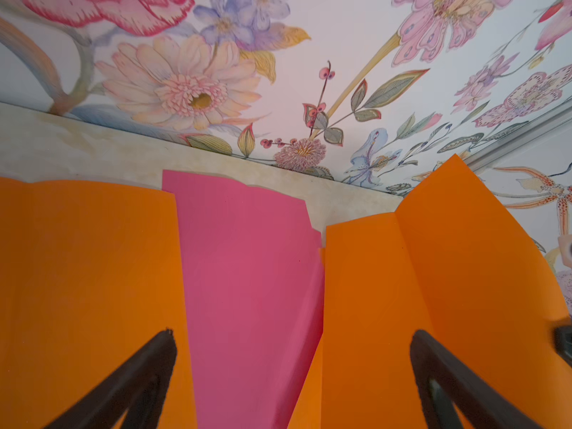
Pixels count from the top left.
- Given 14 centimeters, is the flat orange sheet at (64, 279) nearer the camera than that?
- No
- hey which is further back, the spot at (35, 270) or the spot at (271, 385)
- The spot at (271, 385)
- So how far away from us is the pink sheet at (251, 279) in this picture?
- 26.8 centimeters
